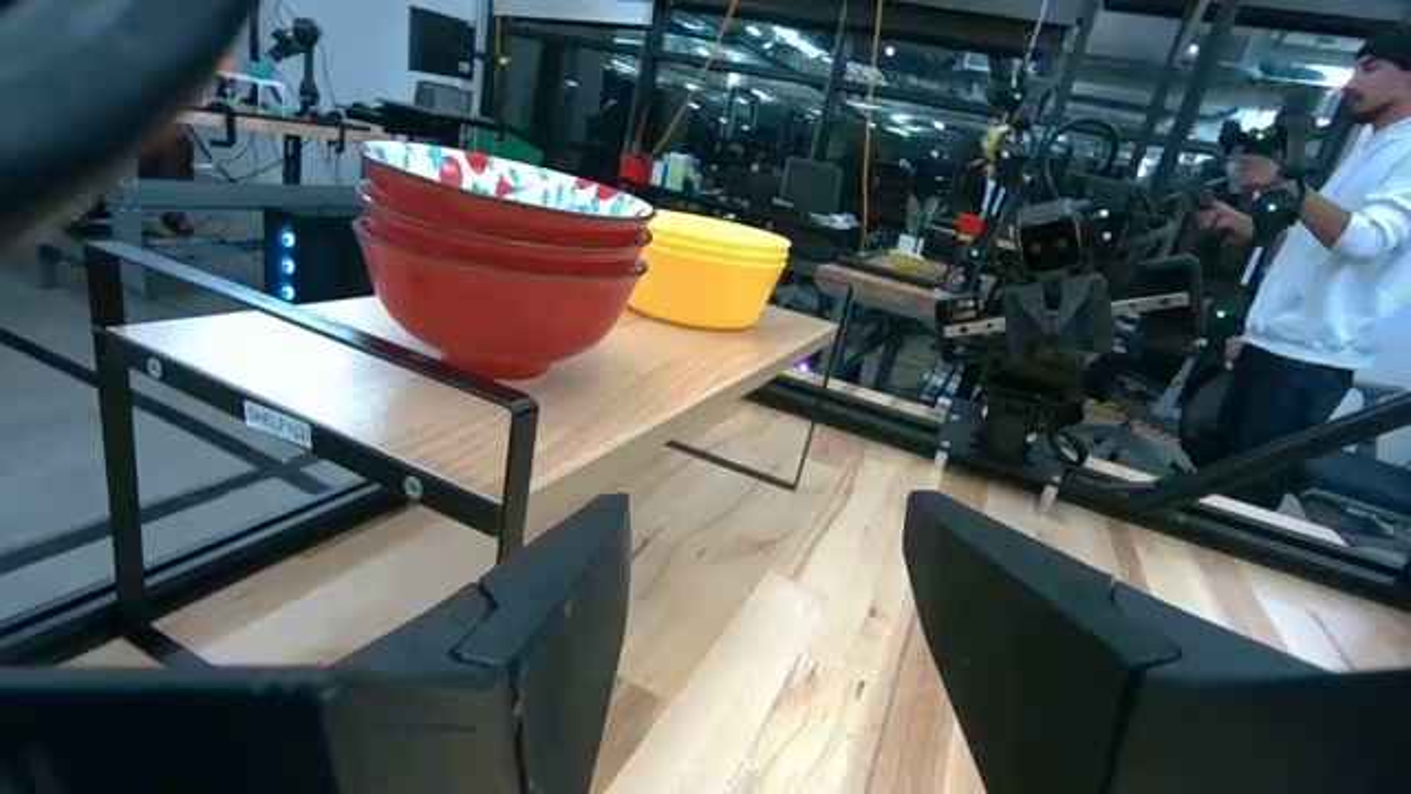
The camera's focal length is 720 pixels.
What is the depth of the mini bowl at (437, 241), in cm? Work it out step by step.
True size ~ 9.8 cm
Edges: (364, 210), (630, 272)
Size in the image = sqrt((630 - 364)**2 + (272 - 210)**2) = 273 px
Distance = focal length * true size / size in the image = 720 * 9.8 / 273 = 25.8 cm
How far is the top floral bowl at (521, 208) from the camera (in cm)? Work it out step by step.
True size ~ 10.0 cm
Edges: (366, 167), (643, 231)
Size in the image = sqrt((643 - 366)**2 + (231 - 167)**2) = 284 px
Distance = focal length * true size / size in the image = 720 * 10.0 / 284 = 25.4 cm
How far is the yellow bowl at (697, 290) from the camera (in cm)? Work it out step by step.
True size ~ 4.5 cm
Edges: (703, 328), (709, 257)
Size in the image = sqrt((709 - 703)**2 + (328 - 257)**2) = 71 px
Distance = focal length * true size / size in the image = 720 * 4.5 / 71 = 45.6 cm
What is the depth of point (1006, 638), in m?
0.08
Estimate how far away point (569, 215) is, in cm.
25.1
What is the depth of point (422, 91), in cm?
391.9
